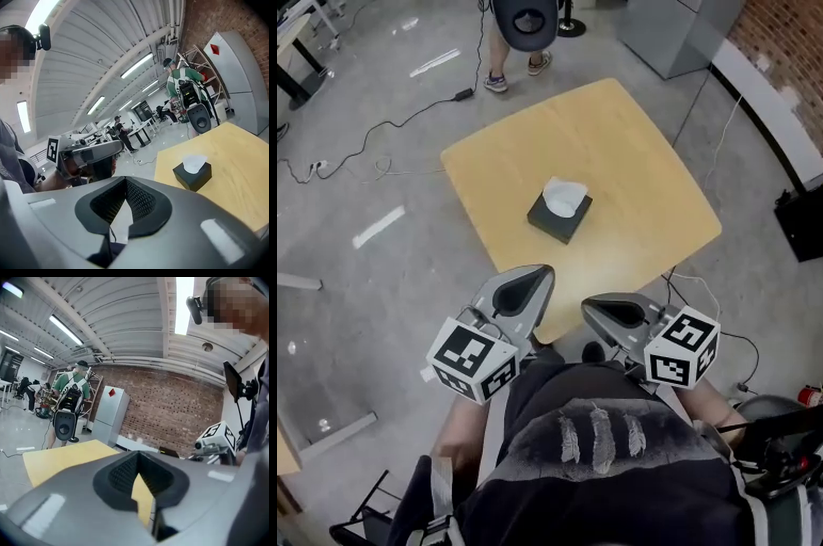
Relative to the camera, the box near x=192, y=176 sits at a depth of 0.2 m.
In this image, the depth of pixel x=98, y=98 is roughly 2.7 m.
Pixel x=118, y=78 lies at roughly 2.6 m from the camera.
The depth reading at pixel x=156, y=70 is 3.6 m.
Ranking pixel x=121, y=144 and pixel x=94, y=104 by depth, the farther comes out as pixel x=94, y=104.
